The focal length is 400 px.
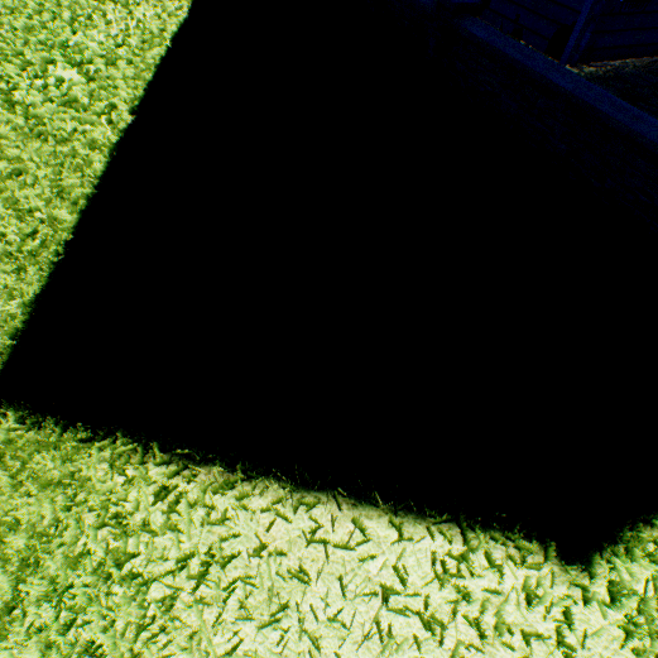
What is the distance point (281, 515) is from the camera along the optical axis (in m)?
2.25

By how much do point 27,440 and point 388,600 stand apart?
2181 mm

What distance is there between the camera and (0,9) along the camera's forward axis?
22.4ft

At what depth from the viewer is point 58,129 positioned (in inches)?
179

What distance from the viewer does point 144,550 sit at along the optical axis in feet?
6.87

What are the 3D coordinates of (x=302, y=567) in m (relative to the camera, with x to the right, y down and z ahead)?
(-0.13, 1.21, 2.09)

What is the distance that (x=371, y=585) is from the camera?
2084 millimetres

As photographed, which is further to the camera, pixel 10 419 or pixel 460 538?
pixel 10 419

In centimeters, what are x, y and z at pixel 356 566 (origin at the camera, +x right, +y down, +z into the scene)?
(15, 124, 213)

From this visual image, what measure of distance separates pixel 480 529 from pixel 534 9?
8626 millimetres

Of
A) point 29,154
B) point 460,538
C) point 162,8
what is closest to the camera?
point 460,538

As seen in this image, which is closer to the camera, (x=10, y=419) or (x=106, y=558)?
(x=106, y=558)

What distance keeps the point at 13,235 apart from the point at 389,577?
3.95 metres

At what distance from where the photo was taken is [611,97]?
3.83 metres

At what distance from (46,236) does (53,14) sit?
6.23 meters

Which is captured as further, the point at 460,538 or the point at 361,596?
the point at 460,538

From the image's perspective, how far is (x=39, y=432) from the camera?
8.00ft

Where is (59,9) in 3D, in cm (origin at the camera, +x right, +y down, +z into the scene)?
(-453, -542, 690)

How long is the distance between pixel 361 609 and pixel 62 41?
8.21 metres

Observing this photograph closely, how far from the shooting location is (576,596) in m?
2.08

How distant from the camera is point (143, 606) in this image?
1951 millimetres

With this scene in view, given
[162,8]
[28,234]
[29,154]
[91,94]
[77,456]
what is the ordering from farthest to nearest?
[162,8], [91,94], [29,154], [28,234], [77,456]

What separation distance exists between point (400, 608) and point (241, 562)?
0.83 meters
